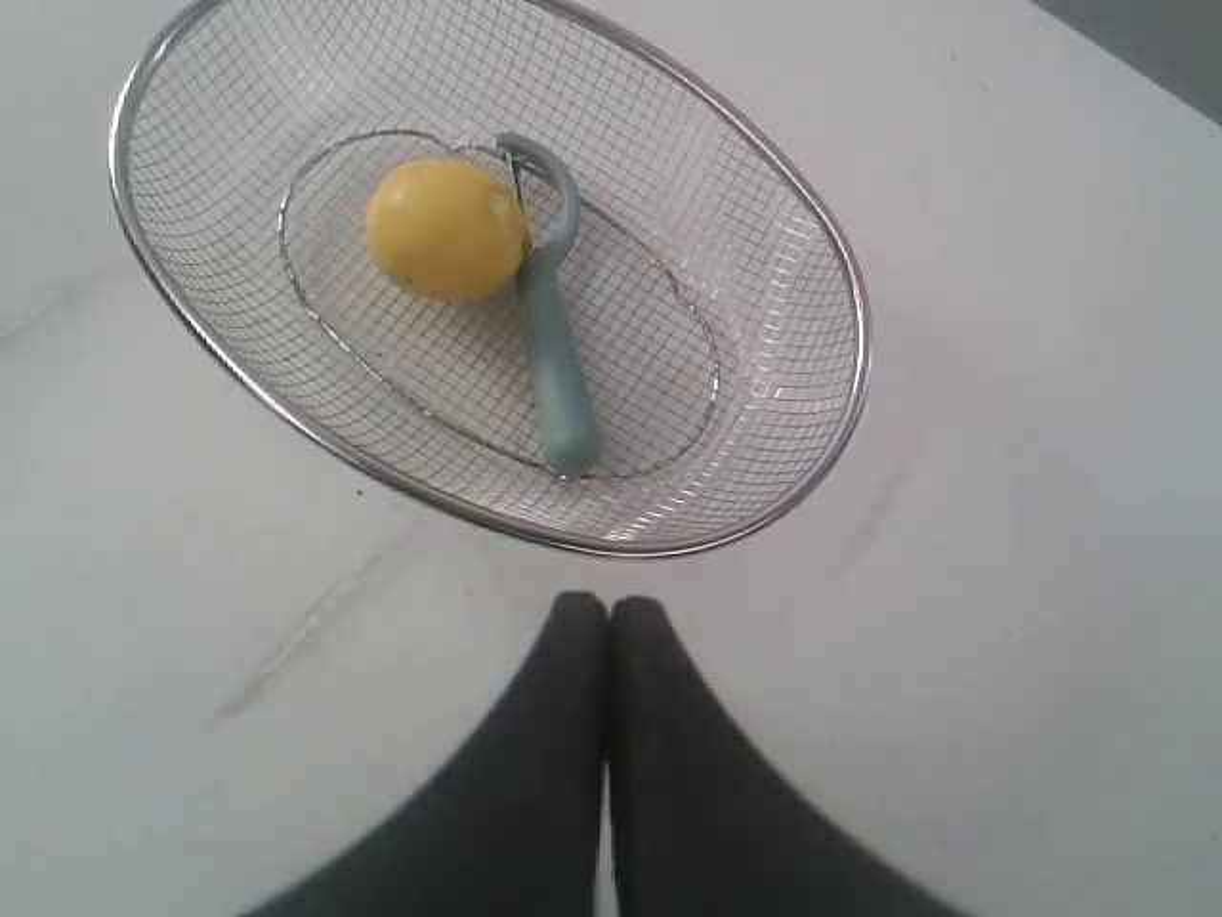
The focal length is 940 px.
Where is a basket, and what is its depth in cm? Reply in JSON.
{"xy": [841, 287], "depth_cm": 37.9}
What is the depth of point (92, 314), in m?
0.402
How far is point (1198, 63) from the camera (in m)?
0.521
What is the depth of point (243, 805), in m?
0.343
